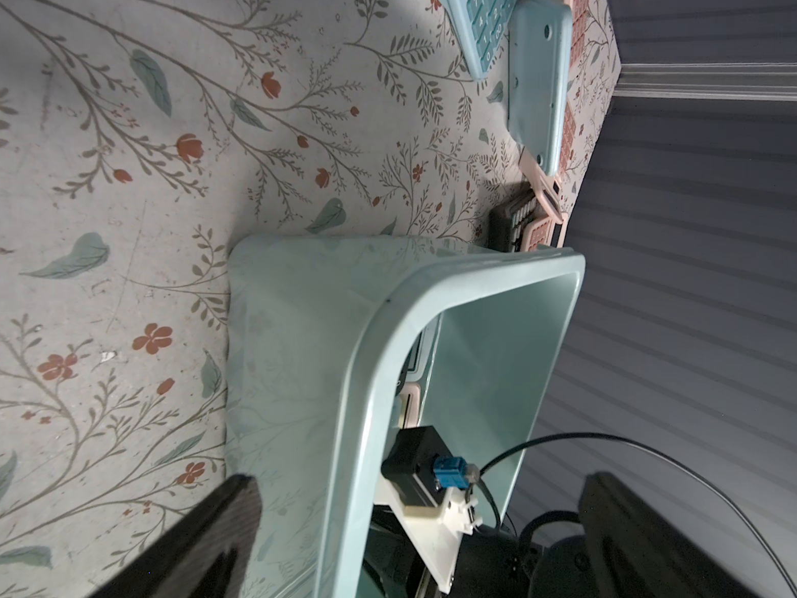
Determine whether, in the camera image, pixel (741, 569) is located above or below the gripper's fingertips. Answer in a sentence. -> Pixel (741, 569) appears below the gripper's fingertips in the camera image.
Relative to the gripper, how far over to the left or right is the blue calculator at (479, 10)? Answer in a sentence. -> Laterally, the blue calculator at (479, 10) lies away from the gripper tips by 0.047 meters to the right.
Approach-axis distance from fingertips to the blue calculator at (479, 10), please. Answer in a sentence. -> Along where the gripper points, the separation between its tips and the blue calculator at (479, 10) is 0.252 meters.
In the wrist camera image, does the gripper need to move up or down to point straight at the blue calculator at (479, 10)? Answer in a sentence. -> To line up on the blue calculator at (479, 10), the camera view shows the gripper should go up.
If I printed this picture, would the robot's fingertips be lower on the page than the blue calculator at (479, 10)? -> Yes.
